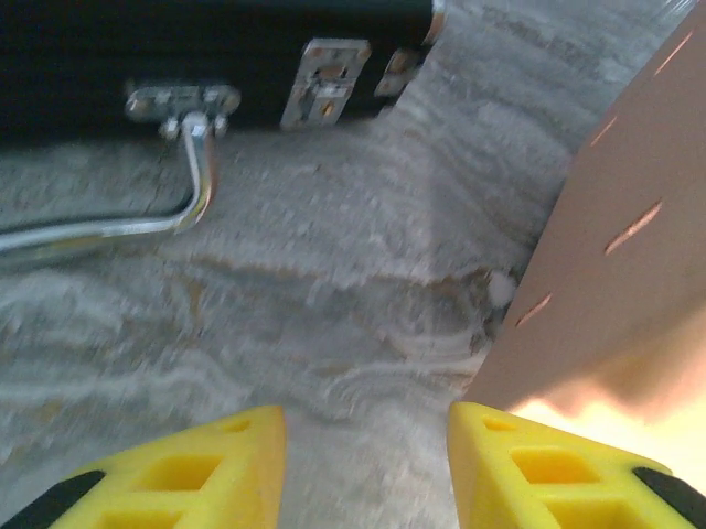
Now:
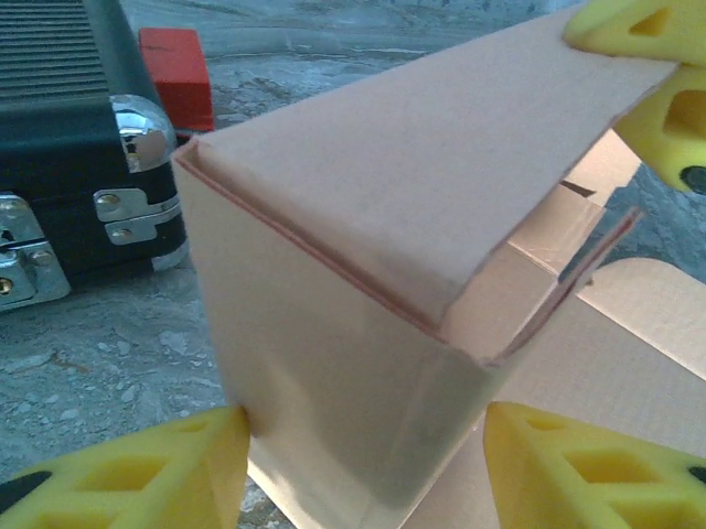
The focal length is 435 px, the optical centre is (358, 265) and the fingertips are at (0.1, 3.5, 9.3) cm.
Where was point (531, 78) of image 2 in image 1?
out of view
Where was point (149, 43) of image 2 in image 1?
out of view
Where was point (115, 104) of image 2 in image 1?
out of view
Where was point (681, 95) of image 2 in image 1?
out of view
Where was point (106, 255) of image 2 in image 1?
[362, 101]
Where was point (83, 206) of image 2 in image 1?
[384, 60]
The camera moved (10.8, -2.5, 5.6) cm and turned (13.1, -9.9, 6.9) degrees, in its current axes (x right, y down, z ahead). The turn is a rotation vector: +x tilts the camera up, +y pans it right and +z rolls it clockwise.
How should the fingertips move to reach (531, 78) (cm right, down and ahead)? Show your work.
Match in image 1: out of view, so can't triangulate
Estimated depth ≈ 7.5 cm
Right of the camera = (x - centre x) × depth / focal length = (531 - 358) × 7.5 / 435 = 3.0 cm
Down from the camera = (y - centre y) × depth / focal length = (78 - 265) × 7.5 / 435 = -3.2 cm
Offset = (right, down, depth) - fingertips = (3.0, -3.2, 7.5) - (0.1, 3.5, 9.3) = (2.9, -6.7, -1.8) cm
Between the fingers? no
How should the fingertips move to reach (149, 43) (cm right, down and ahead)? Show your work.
Match in image 1: out of view, so can't triangulate
Estimated depth ≈ 21.7 cm
Right of the camera ≈ -10.6 cm
Down from the camera ≈ -11.2 cm
Offset = (right, down, depth) - fingertips = (-10.6, -11.2, 21.7) - (0.1, 3.5, 9.3) = (-10.7, -14.7, 12.4) cm
Between the fingers? no
